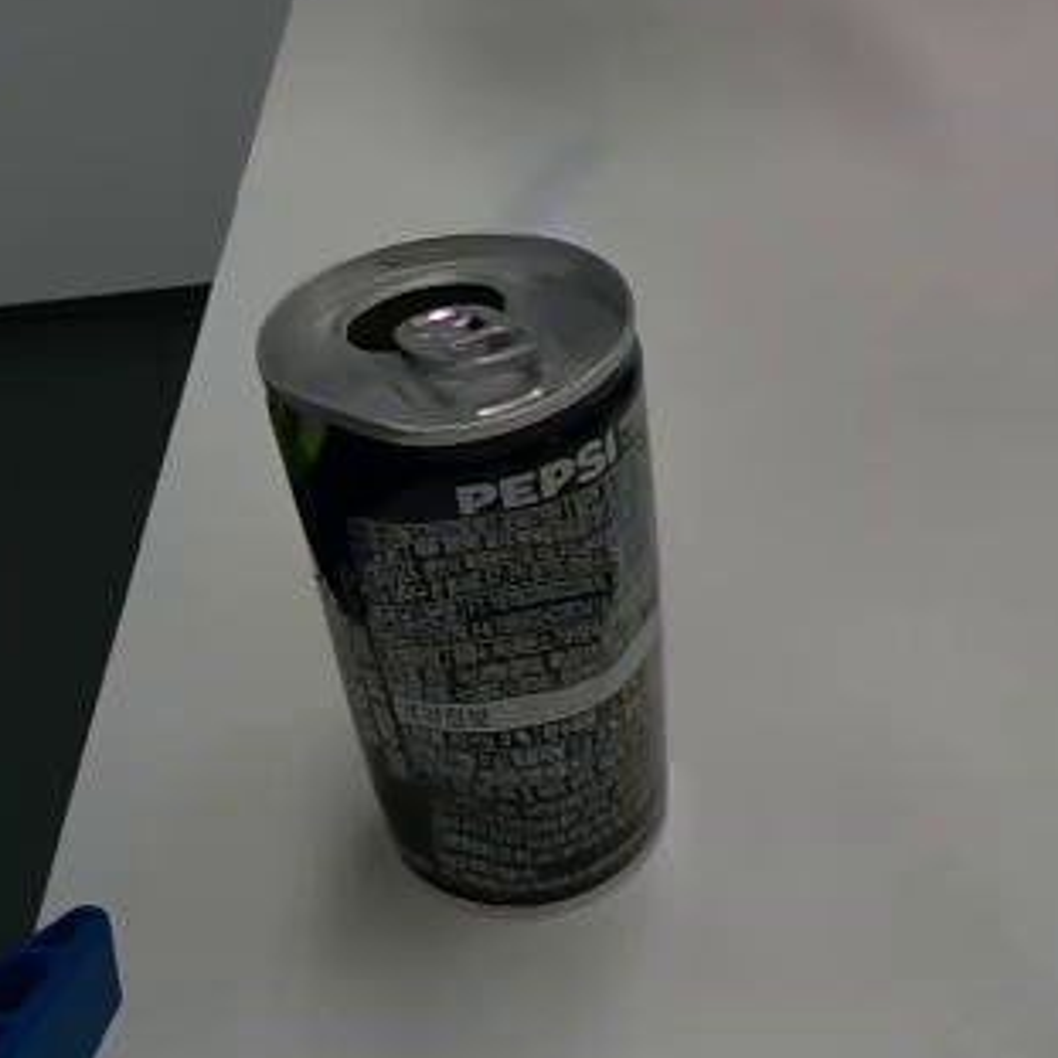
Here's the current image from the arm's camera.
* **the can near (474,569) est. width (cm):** 4.9
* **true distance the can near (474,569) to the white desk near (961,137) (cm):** 33.8
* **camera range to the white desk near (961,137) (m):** 0.451
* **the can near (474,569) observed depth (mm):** 177
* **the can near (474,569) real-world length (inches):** 4.3
